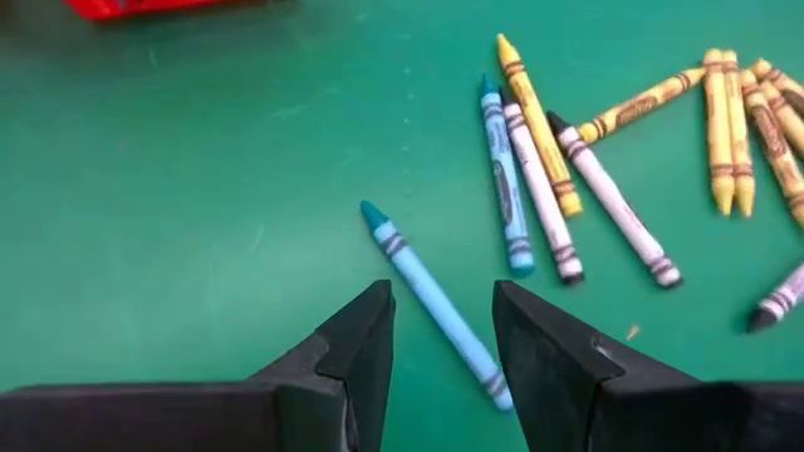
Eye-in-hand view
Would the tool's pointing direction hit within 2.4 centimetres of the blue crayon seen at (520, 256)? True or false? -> False
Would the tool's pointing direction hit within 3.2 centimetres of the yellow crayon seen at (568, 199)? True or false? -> False
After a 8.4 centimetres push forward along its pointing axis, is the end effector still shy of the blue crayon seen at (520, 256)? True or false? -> False
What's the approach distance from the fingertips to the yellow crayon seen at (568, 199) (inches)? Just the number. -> 2.6
